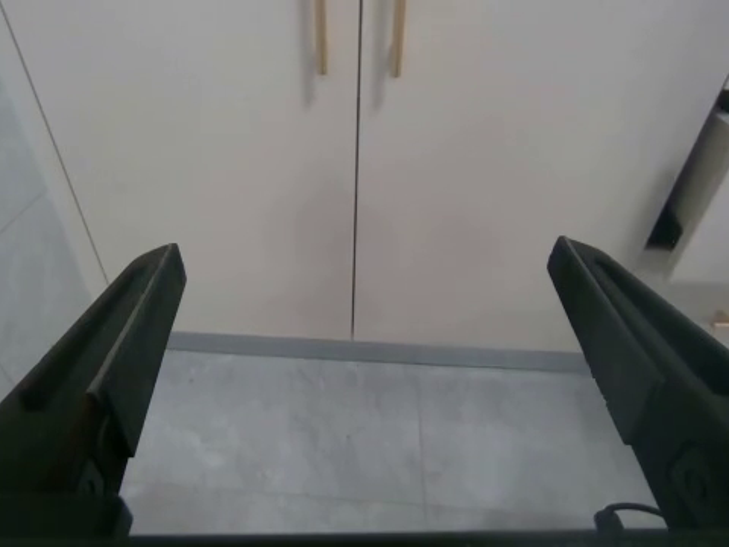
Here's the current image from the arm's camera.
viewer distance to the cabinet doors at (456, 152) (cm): 62
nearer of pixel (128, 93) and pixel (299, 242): pixel (128, 93)
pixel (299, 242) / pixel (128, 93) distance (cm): 29
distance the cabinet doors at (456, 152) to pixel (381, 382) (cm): 47
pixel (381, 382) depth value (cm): 93
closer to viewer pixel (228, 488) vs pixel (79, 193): pixel (79, 193)
